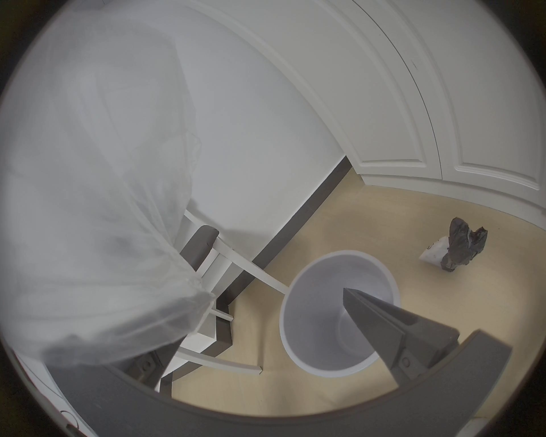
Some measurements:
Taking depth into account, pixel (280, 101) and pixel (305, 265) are 84.2 centimetres apart.
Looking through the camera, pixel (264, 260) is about 84.6 centimetres away.
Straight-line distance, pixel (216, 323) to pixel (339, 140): 106.4 centimetres.
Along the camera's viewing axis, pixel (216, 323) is 63.4 centimetres out.
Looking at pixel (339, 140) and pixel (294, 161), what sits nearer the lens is pixel (339, 140).
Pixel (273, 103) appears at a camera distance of 64.5 centimetres.
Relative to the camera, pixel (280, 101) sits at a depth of 65.2 centimetres.
